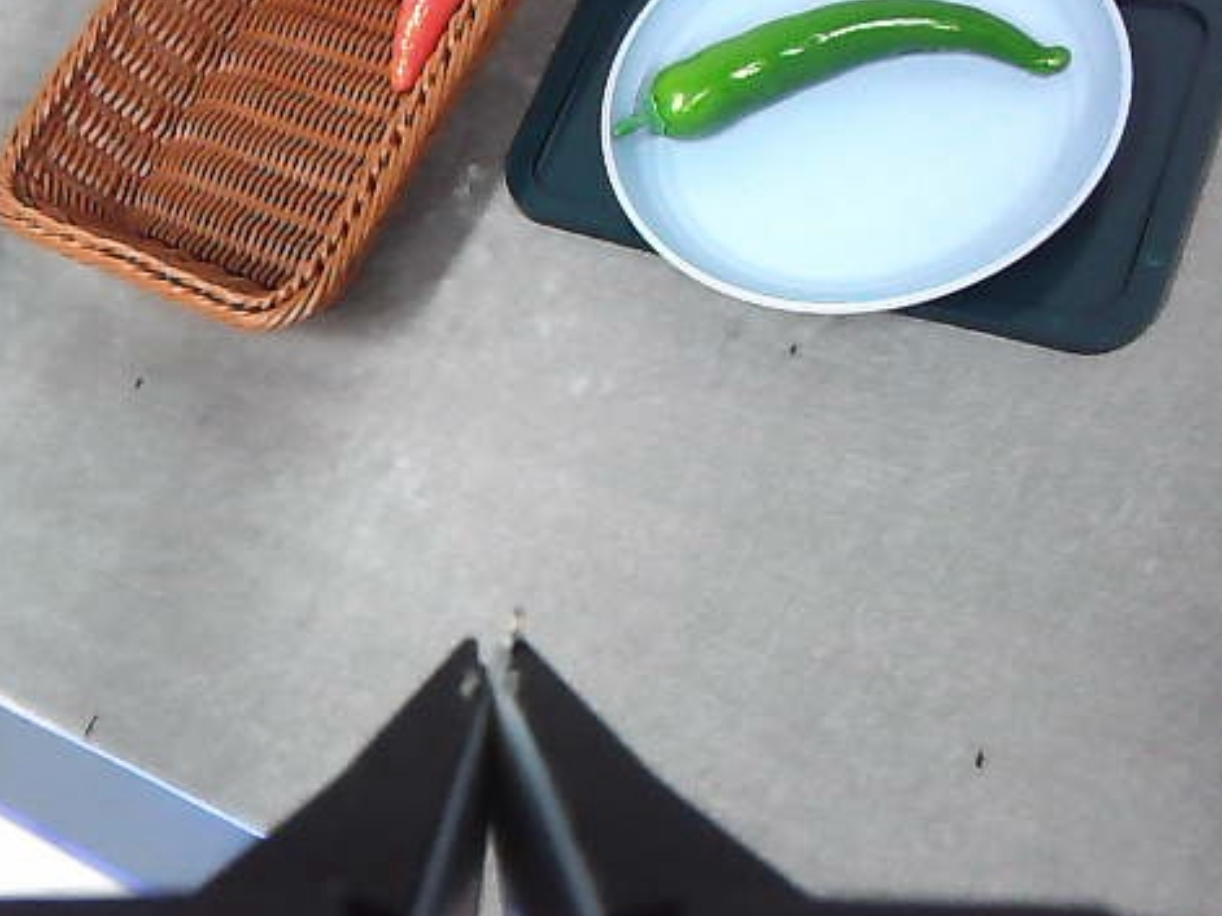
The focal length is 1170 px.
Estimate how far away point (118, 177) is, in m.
0.577
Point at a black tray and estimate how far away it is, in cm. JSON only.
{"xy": [1171, 136], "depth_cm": 44.7}
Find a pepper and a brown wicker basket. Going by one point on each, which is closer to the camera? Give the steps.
Pepper: pixel (841, 50), depth: about 47.7 cm
Brown wicker basket: pixel (203, 136), depth: about 57.9 cm
Compare the depths: 47.7 < 57.9
Closer to the camera: pepper
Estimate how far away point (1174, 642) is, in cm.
39.0
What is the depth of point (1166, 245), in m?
0.431
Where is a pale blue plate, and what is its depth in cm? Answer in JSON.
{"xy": [862, 214], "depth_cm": 46.9}
